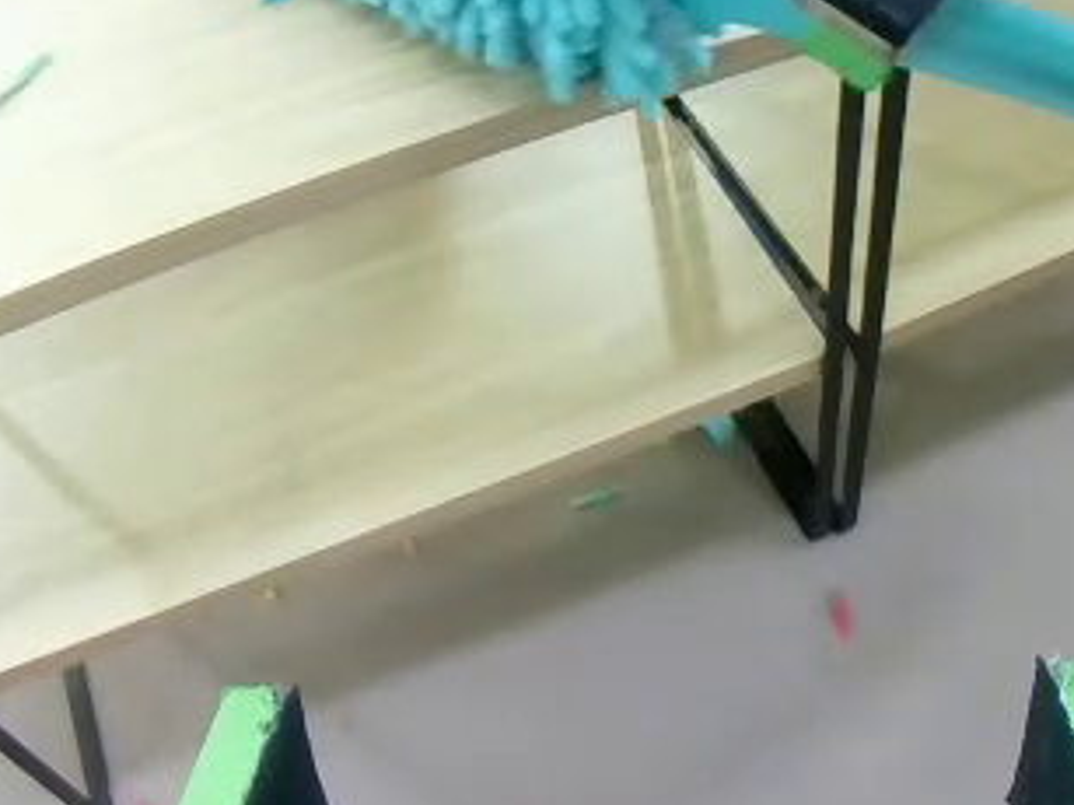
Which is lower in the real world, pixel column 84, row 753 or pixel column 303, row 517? pixel column 84, row 753
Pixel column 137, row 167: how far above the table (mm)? 339
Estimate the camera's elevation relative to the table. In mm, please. 591
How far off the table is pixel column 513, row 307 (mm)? 155
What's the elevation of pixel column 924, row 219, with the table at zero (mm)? 159
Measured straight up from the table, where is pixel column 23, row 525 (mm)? 156
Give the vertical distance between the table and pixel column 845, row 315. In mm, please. 185
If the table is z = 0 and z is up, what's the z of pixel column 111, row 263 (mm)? 335
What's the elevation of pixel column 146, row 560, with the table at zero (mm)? 156
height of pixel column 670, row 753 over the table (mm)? 0
